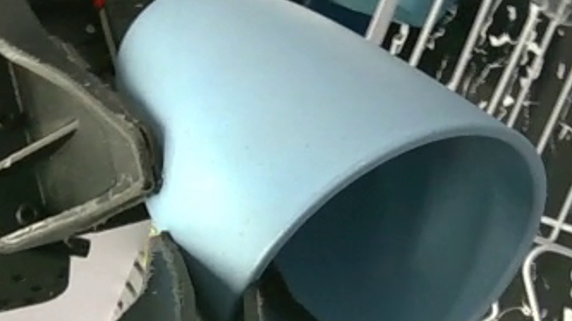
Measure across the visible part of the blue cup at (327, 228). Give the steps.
Real size: about 8.9 cm
Edge pixels: (152, 128), (479, 316)
Apparent size = sqrt((479 - 152)^2 + (316 - 128)^2) = 377 px
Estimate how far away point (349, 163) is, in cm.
11.5
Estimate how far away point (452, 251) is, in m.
0.167
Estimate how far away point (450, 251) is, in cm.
16.7
